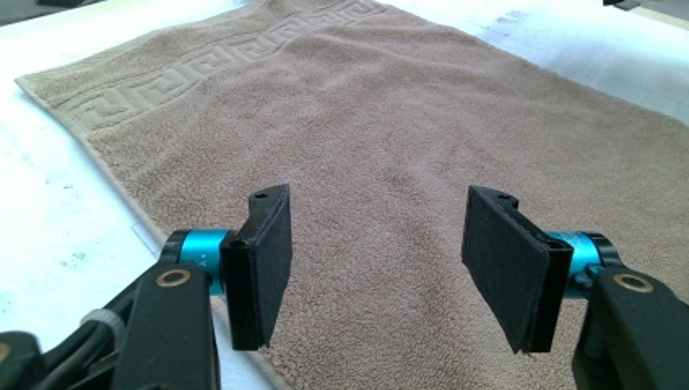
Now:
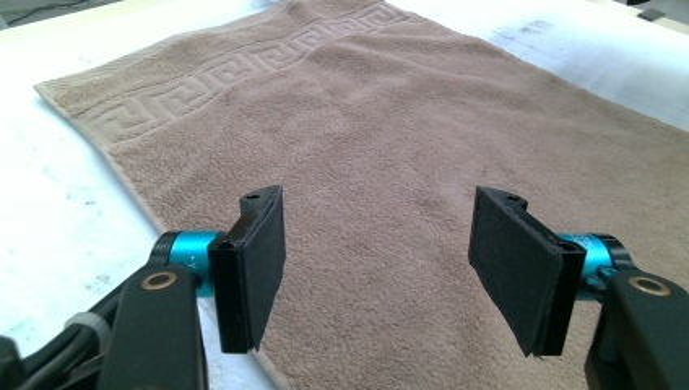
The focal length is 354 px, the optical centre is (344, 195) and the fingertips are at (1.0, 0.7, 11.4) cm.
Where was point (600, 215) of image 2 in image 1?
[564, 188]
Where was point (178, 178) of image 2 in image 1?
[154, 162]
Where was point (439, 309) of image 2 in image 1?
[403, 276]
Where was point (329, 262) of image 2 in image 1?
[297, 235]
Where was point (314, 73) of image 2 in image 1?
[290, 63]
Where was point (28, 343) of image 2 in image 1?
[6, 316]
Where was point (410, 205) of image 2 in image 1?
[379, 182]
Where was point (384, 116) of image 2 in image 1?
[357, 101]
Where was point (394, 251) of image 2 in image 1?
[361, 224]
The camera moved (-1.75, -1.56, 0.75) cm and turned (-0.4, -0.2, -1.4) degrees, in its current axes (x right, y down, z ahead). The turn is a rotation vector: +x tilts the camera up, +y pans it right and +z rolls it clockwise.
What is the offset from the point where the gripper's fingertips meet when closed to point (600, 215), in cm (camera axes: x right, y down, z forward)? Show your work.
Match in image 1: (564, 188)
Lens distortion: small
Without the rotation = (564, 188) rotated by (0.4, 0.2, 1.4) degrees = (566, 191)
Parallax in x = 566 − 600 = -34 px
Pixels from centre = 566 − 344 = 222 px
Depth = (focal length × move right − pixels from centre × move ahead) / parallax = (354 × (-1.75) − 222 × 0.75) / (-34) = (-619.5 − 166.5) / (-34) = -786 / (-34) = 23.1 cm
Right of the camera ≈ 16.9 cm
Down from the camera ≈ 1.3 cm
Offset = (right, down, depth) − fingertips = (16.9, 1.3, 23.1) − (1.0, 0.7, 11.4) = (15.9, 0.6, 11.7) cm
Is that point where the fingertips would close? no
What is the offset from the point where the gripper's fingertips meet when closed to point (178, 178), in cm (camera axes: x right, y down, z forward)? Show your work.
Match in image 1: (154, 162)
Lens distortion: small
Without the rotation = (154, 162) rotated by (0.4, 0.2, 1.4) degrees = (156, 155)
Parallax in y = 155 − 178 = -23 px
Pixels from centre = 155 − 195 = -40 px
Depth = (focal length × move down − pixels from centre × move ahead) / parallax = (354 × (-1.56) − (-40) × 0.75) / (-23) = (-552.24 − (-30)) / (-23) = -522.24 / (-23) = 22.7 cm
Right of the camera ≈ -10.8 cm
Down from the camera ≈ -1.1 cm
Offset = (right, down, depth) − fingertips = (-10.8, -1.1, 22.7) − (1.0, 0.7, 11.4) = (-11.8, -1.8, 11.3) cm
Is that point where the fingertips would close? no
